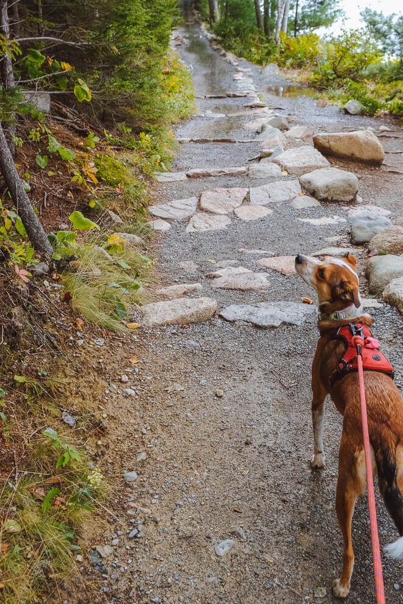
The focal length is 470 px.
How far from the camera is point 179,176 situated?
7.77 metres

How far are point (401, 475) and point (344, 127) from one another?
969cm

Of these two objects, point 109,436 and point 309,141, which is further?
point 309,141

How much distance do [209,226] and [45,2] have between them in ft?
10.2

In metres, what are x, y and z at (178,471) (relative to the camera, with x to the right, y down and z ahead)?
(-0.14, 1.03, 3.03)

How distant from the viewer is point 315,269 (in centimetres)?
299

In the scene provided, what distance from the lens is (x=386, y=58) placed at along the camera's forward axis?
39.7 feet

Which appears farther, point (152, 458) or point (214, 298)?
point (214, 298)

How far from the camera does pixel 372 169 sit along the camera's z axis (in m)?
7.83

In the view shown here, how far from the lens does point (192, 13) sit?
1279 inches

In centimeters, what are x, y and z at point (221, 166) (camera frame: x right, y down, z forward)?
(36, -244, 826)

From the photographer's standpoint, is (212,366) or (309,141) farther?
(309,141)

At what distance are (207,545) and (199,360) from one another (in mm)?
1563

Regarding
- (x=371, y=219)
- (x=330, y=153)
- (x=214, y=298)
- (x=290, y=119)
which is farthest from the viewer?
(x=290, y=119)

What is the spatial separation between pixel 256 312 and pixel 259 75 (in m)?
14.8

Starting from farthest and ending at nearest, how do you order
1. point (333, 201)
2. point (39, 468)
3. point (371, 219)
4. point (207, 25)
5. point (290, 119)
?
point (207, 25)
point (290, 119)
point (333, 201)
point (371, 219)
point (39, 468)

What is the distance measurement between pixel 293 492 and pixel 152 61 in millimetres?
7007

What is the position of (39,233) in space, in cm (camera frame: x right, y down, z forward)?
(-130, -56, 384)

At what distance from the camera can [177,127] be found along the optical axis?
10599mm

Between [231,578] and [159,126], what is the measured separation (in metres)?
7.67

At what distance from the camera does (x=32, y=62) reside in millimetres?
4069

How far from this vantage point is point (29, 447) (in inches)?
105

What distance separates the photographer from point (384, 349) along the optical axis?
3.76 meters
